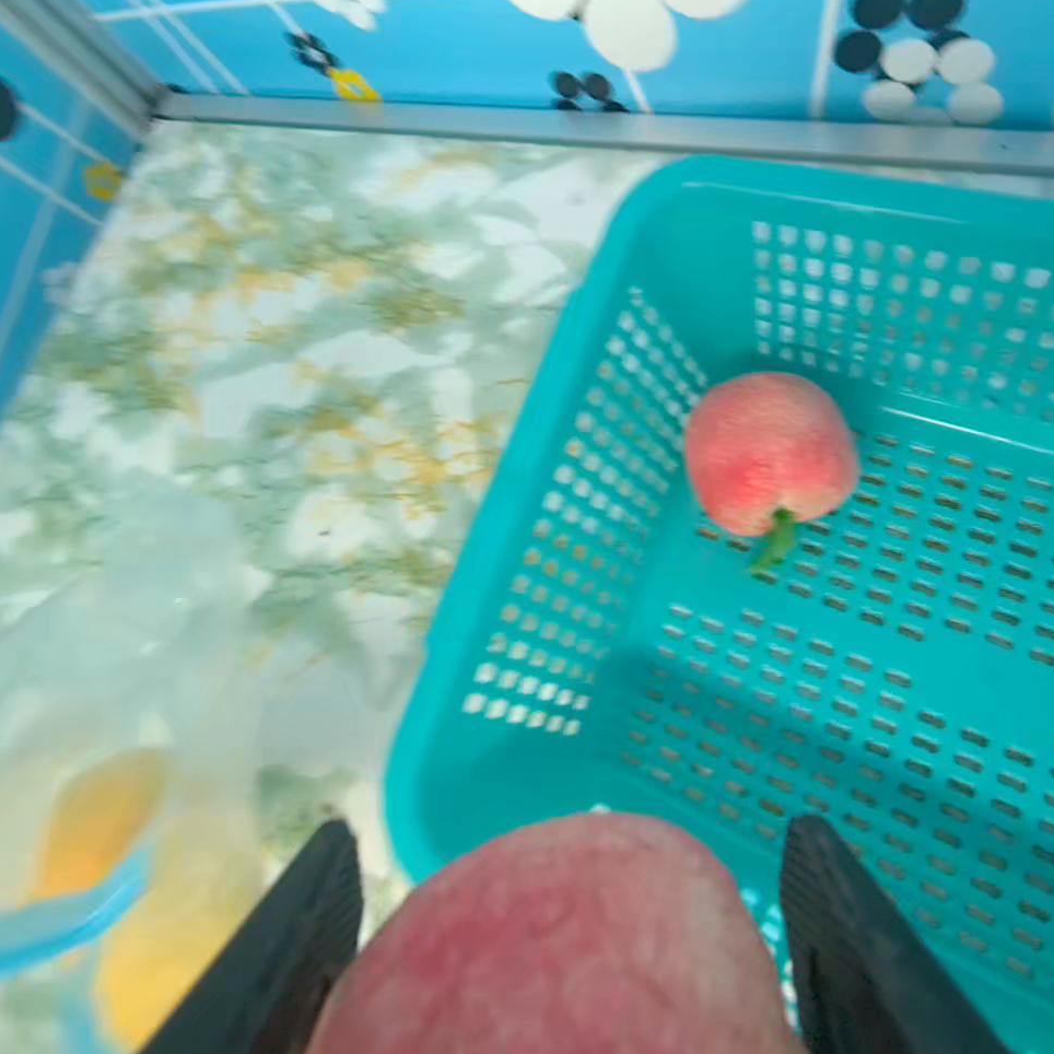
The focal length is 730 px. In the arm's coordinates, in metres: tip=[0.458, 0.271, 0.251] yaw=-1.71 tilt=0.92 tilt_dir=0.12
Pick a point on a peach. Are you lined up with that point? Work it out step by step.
Peach: at (559, 959)
Spot straight below the gripper: (551, 862)
Gap right in the image ≈ 0.011 m
Gap up in the image ≈ -0.005 m
Image right, in the arm's axes = (cos(yaw), sin(yaw)) = (cos(-1.71), sin(-1.71)) = (-0.139, -0.990)
Image up, in the arm's axes = (-sin(yaw), cos(yaw)) = (0.990, -0.139)
Move = gap right × image right + gap up × image up = 0.011 × (-0.139, -0.990) + (-0.005) × (0.990, -0.139) = (-0.006, -0.010) m
New position = tip + move = (0.458, 0.271) + (-0.006, -0.010) = (0.452, 0.261) m
Distance to move = √((-0.006)² + (-0.010)²) = 0.012 m
Lined up (within 0.02 m)? 0.012 < 0.02, so yes
